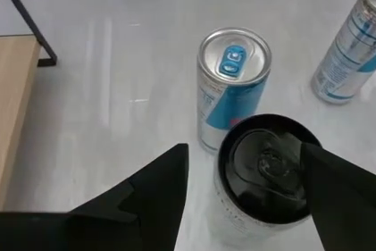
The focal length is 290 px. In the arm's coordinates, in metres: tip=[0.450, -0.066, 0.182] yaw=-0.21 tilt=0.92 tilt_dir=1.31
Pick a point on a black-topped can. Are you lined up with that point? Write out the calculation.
Black-topped can: pixel (265, 175)
Going straight down, the gripper lands at: (234, 179)
Offset right in the picture ≈ 0.015 m
Offset up in the picture ≈ 0.002 m
Picture right, in the arm's axes = (cos(yaw), sin(yaw)) = (cos(-0.21), sin(-0.21)) = (0.978, -0.208)
Picture up, in the arm's axes = (-sin(yaw), cos(yaw)) = (0.208, 0.978)
Move = offset right * picture right + offset up * picture up = 0.015 * (0.978, -0.208) + 0.002 * (0.208, 0.978) = (0.015, -0.001) m
New position = tip + move = (0.450, -0.066) + (0.015, -0.001) = (0.465, -0.067) m
Length of the move = sqrt(0.015^2 + (-0.001)^2) = 0.015 m
Lined up (within 0.02 m)? 0.015 < 0.02, so yes
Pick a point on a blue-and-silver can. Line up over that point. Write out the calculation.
Blue-and-silver can: pixel (230, 84)
Going straight down, the gripper lands at: (234, 179)
Offset right in the picture ≈ 0.002 m
Offset up in the picture ≈ 0.071 m
Picture right, in the arm's axes = (cos(yaw), sin(yaw)) = (cos(-0.21), sin(-0.21)) = (0.978, -0.208)
Picture up, in the arm's axes = (-sin(yaw), cos(yaw)) = (0.208, 0.978)
Move = offset right * picture right + offset up * picture up = 0.002 * (0.978, -0.208) + 0.071 * (0.208, 0.978) = (0.017, 0.069) m
New position = tip + move = (0.450, -0.066) + (0.017, 0.069) = (0.467, 0.003) m
Length of the move = sqrt(0.017^2 + 0.069^2) = 0.071 m
Already lined up (within 0.02 m)? 0.071 >= 0.02, so no
